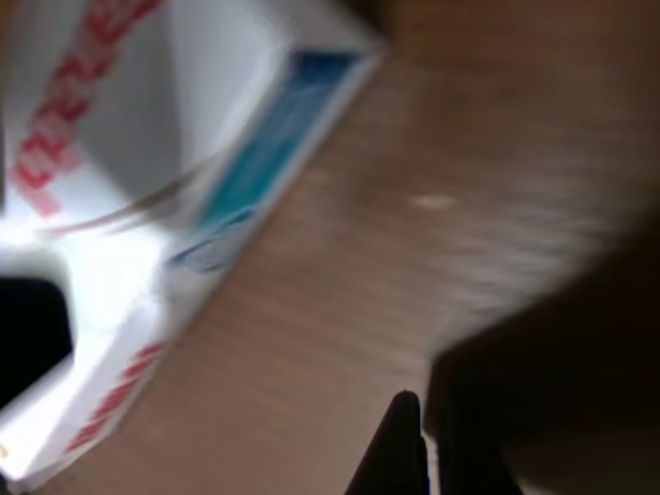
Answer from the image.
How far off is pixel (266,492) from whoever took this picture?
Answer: About 13.0 cm
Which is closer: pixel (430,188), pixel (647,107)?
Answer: Pixel (647,107)
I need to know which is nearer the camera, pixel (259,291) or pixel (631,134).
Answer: Pixel (631,134)
